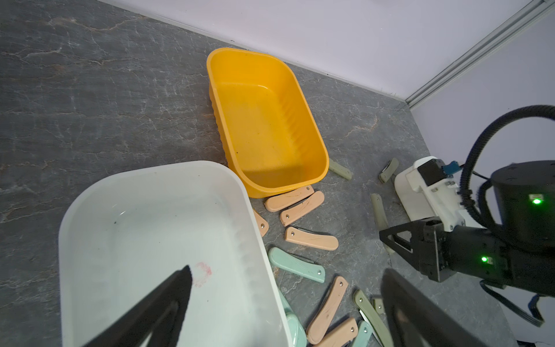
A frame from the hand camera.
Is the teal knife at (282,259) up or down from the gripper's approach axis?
Down.
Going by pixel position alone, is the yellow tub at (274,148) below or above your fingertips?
Above.
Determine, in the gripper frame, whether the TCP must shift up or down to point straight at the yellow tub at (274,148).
Down.
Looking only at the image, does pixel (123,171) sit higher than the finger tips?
Yes.
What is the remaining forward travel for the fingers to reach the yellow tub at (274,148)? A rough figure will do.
0.28 meters.
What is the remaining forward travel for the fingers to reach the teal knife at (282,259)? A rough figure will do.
0.14 meters.
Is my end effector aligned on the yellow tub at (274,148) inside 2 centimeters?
No.
